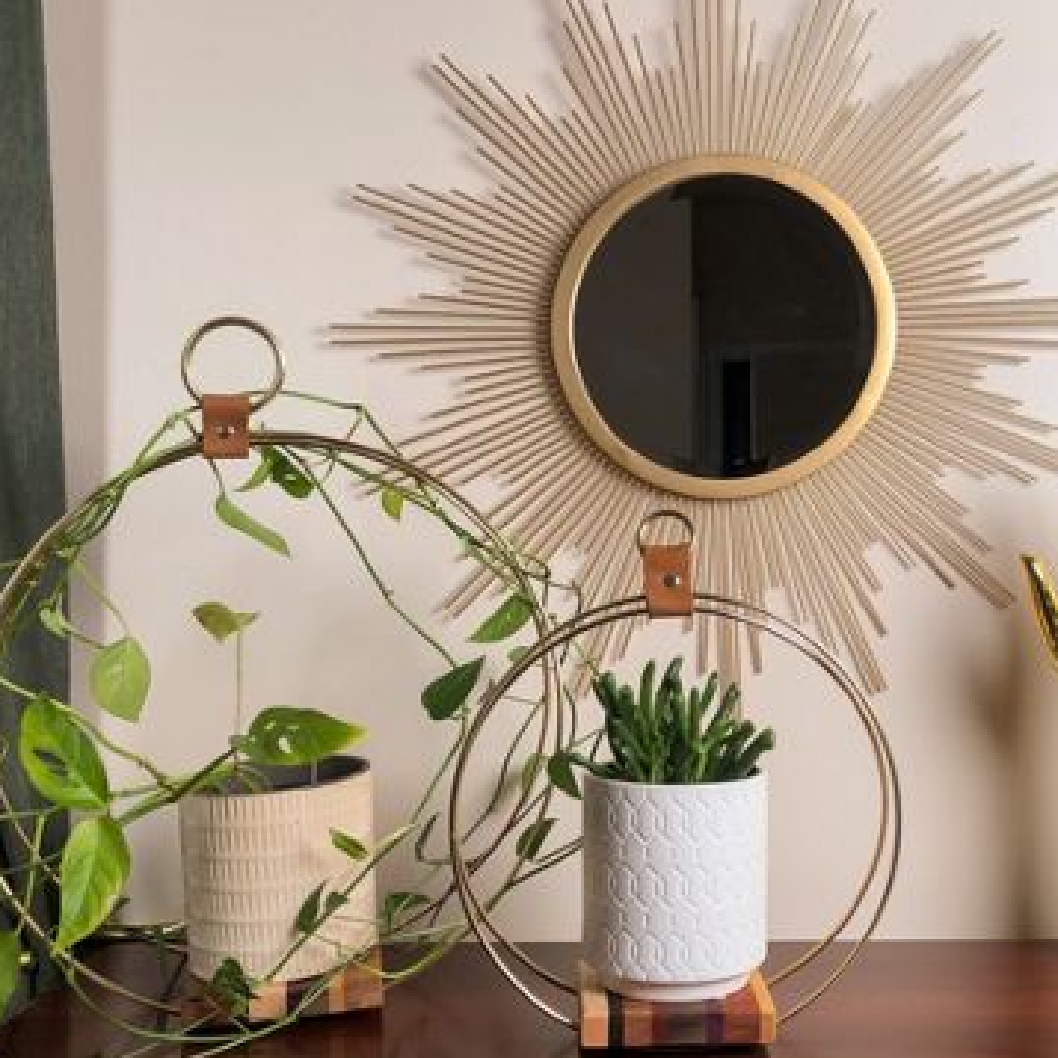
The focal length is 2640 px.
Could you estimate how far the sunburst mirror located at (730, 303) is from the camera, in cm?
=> Around 186.5 centimetres
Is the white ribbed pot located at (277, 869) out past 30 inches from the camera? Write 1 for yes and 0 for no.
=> 1
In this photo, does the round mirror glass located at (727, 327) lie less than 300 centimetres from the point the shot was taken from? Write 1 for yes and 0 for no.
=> 1
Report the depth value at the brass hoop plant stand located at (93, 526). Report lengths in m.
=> Around 1.724 metres
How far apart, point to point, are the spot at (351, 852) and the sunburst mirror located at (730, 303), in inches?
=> Around 19.1 inches
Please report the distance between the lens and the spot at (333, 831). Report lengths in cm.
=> Around 164.9 centimetres
